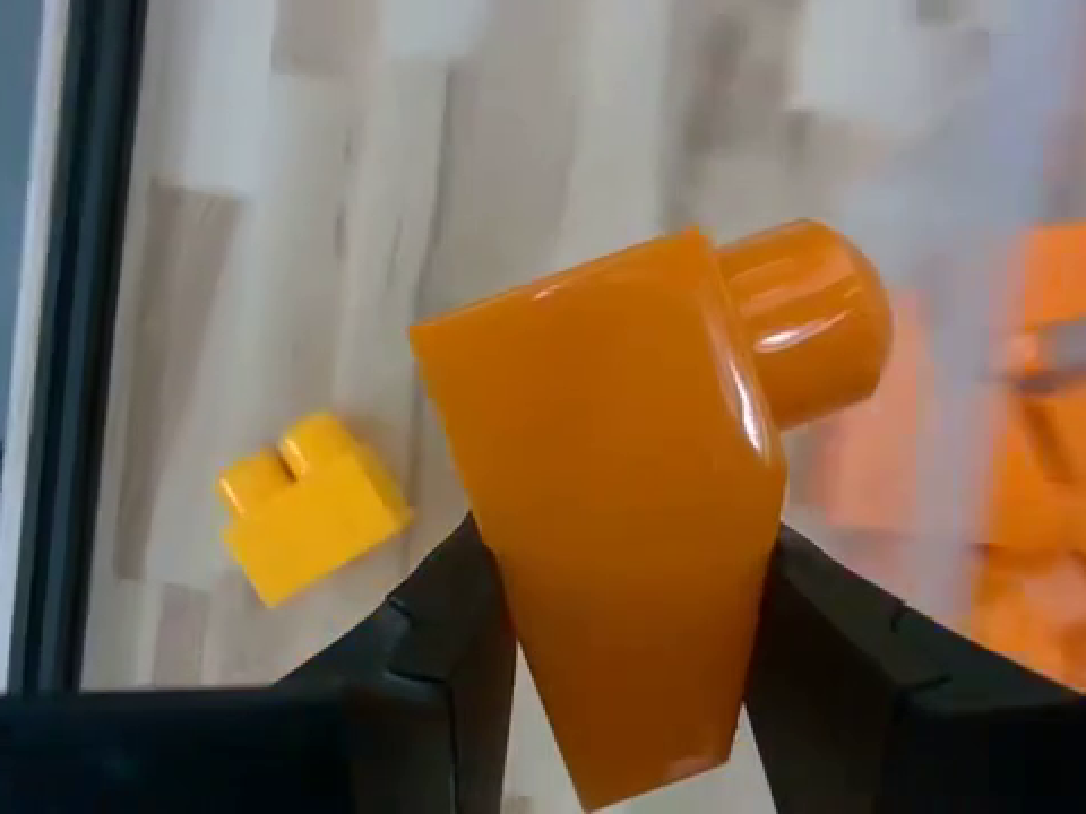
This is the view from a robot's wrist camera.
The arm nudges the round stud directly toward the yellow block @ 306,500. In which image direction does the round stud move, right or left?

Left

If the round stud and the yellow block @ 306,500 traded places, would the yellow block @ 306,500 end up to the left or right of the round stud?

Right

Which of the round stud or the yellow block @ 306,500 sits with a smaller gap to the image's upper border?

The round stud

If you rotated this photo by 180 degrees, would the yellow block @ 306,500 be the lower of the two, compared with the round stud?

No

